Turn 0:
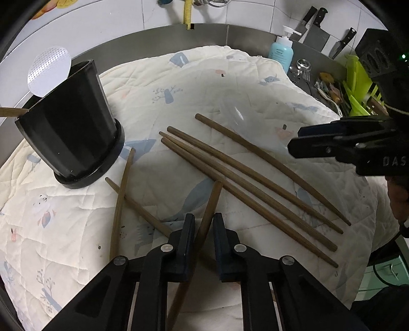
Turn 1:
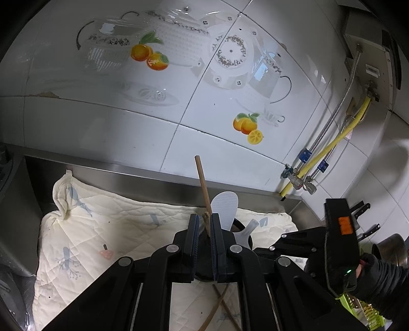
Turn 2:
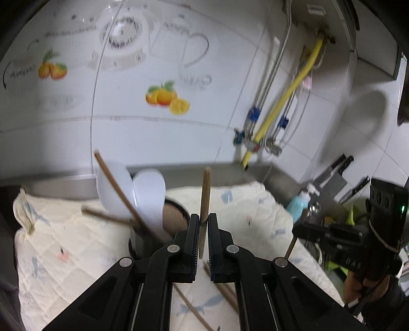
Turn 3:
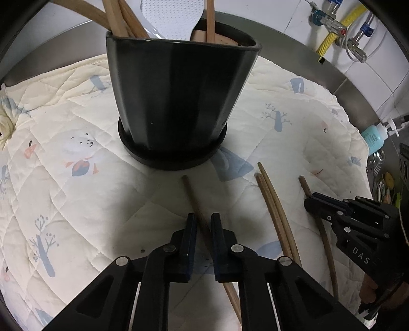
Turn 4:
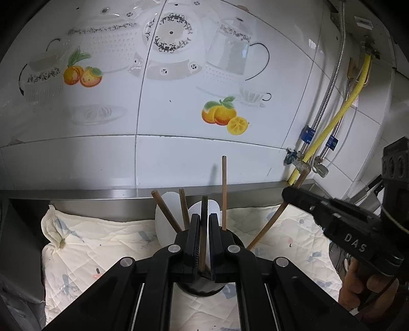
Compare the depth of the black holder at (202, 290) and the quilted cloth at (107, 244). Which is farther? The quilted cloth.
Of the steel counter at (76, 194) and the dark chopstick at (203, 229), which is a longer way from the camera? The steel counter.
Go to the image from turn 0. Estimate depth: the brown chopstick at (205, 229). 12.1 cm.
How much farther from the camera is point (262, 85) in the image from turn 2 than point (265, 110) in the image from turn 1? 7.3 cm.
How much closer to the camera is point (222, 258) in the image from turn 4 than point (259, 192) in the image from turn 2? 50.9 cm.
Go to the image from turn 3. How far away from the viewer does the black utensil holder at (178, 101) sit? 7.7 cm.
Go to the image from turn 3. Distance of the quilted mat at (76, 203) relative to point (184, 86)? 13.4 cm.
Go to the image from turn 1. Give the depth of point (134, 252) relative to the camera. 25.7 cm.
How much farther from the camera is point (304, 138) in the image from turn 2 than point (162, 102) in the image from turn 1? 28.1 cm.
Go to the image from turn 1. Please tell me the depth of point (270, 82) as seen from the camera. 26.4 cm.
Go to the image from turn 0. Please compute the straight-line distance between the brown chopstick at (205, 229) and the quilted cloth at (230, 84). 26.1 cm.
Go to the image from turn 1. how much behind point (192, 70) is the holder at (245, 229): 6.6 cm.
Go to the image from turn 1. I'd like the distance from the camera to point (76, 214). 23.9 cm.
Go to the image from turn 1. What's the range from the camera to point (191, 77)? 21.9 cm.
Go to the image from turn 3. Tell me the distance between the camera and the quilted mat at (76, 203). 10.7 cm.
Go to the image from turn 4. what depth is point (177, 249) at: 8.0 cm.
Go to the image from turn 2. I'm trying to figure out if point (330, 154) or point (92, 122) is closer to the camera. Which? Point (92, 122).
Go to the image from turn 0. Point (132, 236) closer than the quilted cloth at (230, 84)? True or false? True.
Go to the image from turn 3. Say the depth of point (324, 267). 12.6 cm.
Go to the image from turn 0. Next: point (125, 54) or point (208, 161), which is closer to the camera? Point (208, 161).
